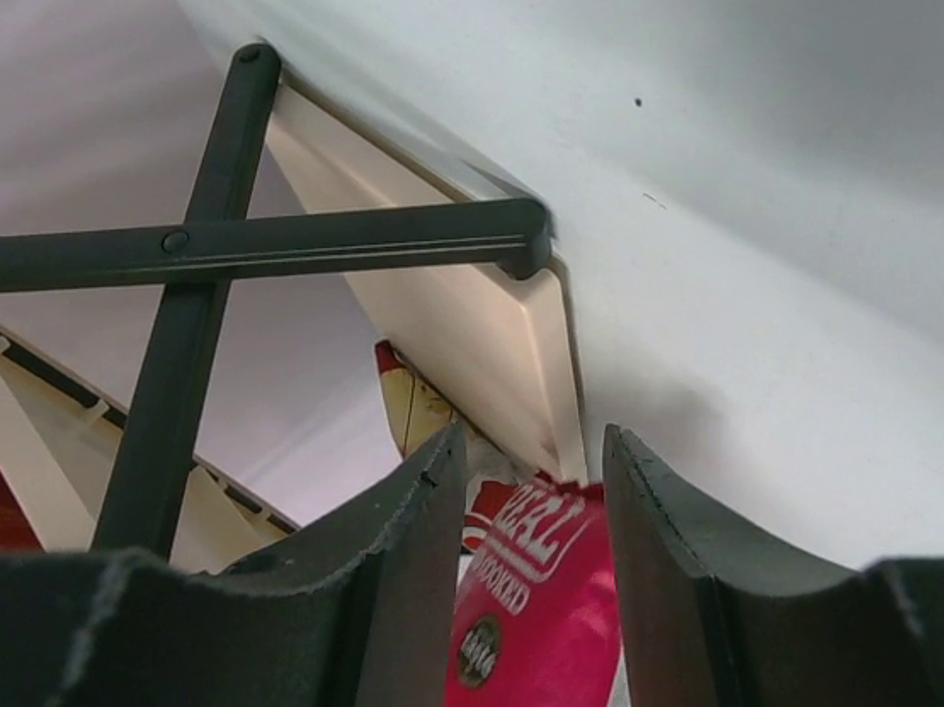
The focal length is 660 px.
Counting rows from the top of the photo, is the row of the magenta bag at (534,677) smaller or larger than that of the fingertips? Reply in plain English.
The row number is larger for the magenta bag at (534,677).
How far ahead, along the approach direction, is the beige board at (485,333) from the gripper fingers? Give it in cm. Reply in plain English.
The approach-axis offset between the TCP and the beige board at (485,333) is 15.2 cm.
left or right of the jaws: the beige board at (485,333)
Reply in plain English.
The side of the gripper that the beige board at (485,333) is on is the left.
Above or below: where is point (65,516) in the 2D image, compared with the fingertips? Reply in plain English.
In the 2D image, point (65,516) is below the fingertips.
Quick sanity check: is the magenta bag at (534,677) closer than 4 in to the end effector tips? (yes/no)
No.
